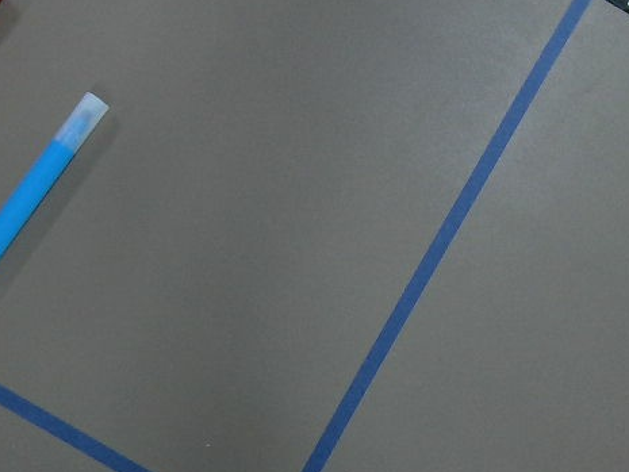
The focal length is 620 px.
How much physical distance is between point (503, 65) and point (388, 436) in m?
0.24

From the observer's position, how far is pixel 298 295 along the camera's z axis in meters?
0.38

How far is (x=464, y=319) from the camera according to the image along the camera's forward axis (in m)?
0.38

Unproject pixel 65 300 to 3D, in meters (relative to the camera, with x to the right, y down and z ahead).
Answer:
(-0.148, 0.039, 0.371)

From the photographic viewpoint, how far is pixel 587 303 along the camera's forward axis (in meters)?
0.39

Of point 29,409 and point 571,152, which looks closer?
point 29,409

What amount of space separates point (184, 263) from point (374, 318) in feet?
0.39

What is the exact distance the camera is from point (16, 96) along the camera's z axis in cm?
38.0

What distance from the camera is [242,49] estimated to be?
0.39 meters

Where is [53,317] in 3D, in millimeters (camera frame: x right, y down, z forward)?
(-155, 48, 370)

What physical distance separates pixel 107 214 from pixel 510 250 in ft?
0.81

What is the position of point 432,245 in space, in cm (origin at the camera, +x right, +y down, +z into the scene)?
(7.3, 0.6, 38.5)

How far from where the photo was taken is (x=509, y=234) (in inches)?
15.29

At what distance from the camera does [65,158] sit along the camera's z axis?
0.37 m

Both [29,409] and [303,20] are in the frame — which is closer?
[29,409]

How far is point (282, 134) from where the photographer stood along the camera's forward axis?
0.39 meters

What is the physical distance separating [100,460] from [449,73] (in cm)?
31.7

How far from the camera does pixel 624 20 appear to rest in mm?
404

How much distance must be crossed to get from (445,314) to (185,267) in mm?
161

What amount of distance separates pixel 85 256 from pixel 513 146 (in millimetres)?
272
